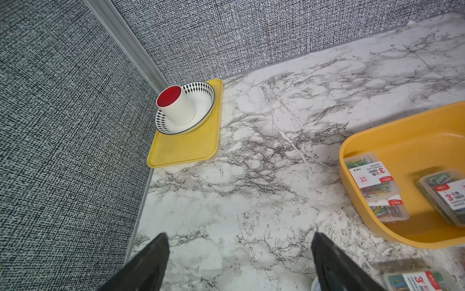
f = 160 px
The yellow tray at (x=417, y=144) closer than 10 inches to the fingertips? (yes/no)
no

